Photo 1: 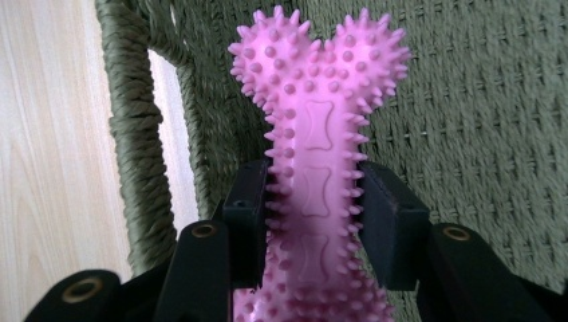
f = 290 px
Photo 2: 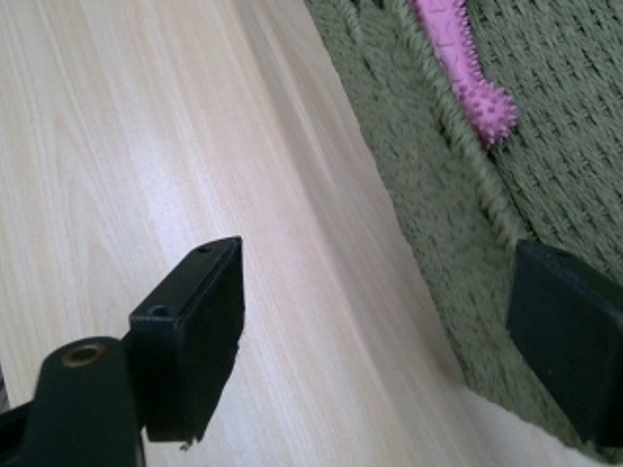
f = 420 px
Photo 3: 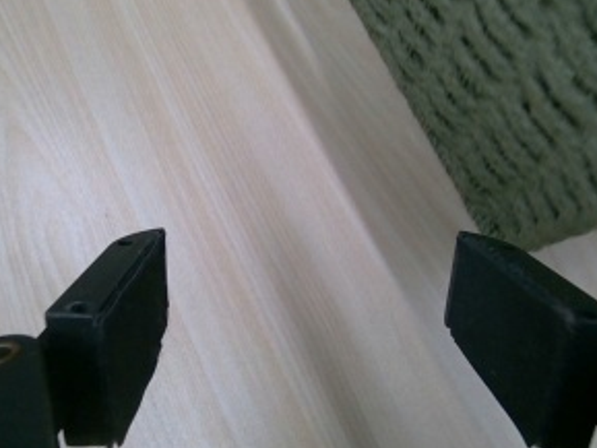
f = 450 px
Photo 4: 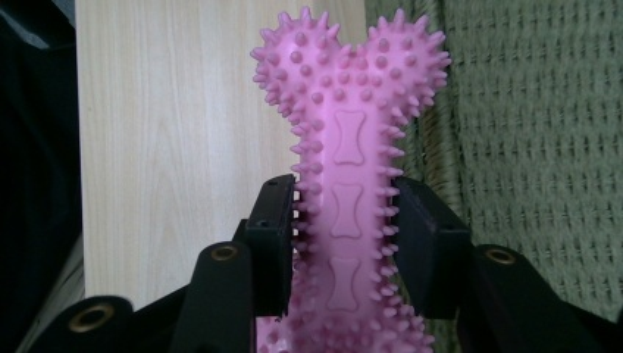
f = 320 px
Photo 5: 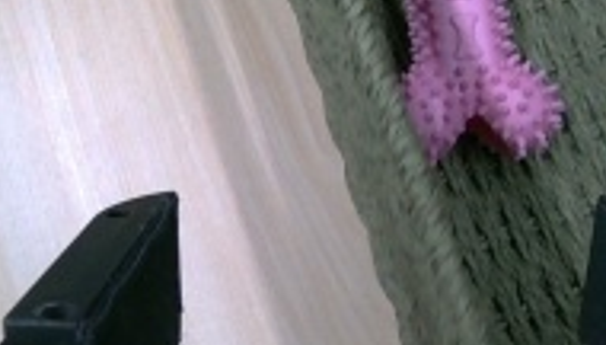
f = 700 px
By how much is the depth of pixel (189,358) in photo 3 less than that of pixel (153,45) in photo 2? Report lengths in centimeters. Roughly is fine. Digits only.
10
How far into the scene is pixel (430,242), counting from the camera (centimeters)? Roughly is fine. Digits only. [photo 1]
6
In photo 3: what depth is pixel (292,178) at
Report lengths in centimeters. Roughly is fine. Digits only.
19
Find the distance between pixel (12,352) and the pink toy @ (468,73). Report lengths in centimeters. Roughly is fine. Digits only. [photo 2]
29
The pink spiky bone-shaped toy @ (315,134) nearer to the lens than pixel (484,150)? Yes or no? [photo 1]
yes
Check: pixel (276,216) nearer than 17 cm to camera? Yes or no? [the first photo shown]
yes
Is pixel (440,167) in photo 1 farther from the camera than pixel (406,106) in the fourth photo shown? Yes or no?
yes
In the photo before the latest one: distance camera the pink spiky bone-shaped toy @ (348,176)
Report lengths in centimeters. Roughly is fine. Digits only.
8
